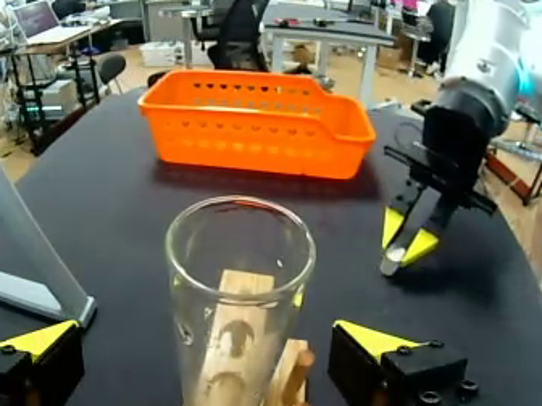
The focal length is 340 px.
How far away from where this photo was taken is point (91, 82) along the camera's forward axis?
232.3 centimetres

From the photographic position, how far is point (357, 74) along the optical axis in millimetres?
3610

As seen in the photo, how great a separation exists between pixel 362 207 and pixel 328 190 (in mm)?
47

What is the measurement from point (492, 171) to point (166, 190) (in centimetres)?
248.3

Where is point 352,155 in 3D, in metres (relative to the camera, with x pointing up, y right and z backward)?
(0.057, 0.101, -0.409)

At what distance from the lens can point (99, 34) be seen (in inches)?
149.55

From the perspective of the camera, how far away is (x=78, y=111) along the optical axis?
2.209m

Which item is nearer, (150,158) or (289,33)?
(150,158)

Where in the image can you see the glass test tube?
[236,324]

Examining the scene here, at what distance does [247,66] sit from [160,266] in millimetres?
1430

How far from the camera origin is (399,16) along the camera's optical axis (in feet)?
12.747

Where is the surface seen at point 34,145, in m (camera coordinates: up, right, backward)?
(0.382, -1.514, -1.819)

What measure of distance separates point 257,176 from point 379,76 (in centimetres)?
375.9

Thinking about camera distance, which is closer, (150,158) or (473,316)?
(473,316)

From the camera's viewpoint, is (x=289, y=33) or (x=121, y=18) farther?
(x=121, y=18)

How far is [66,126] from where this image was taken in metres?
2.080

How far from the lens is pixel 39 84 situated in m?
2.015

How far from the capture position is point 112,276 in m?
0.284
